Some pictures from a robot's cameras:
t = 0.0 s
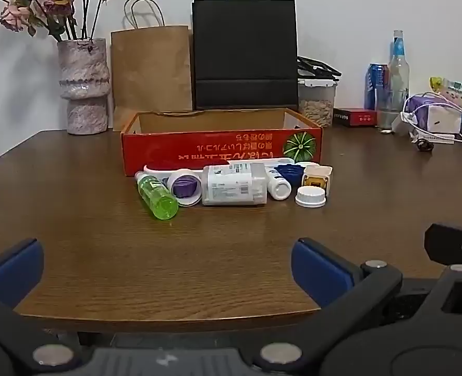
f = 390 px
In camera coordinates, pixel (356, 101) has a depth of 108.7 cm.
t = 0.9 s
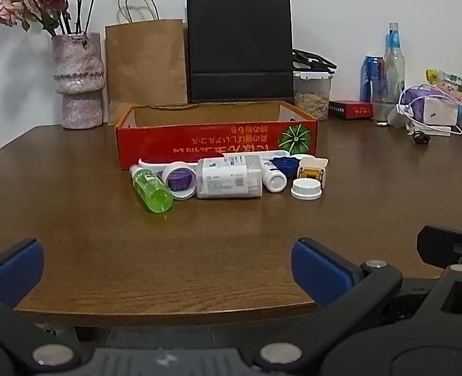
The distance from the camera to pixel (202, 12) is 86.1 cm.
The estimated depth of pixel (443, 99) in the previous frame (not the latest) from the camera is 88.0 cm.
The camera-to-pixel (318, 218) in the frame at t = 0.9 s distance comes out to 44.9 cm.
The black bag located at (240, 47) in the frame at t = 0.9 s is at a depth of 89.4 cm.
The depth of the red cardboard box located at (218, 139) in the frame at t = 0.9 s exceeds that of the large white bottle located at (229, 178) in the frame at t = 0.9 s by 12.2 cm.
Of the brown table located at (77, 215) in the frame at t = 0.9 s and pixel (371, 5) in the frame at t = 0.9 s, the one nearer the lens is the brown table located at (77, 215) in the frame at t = 0.9 s.
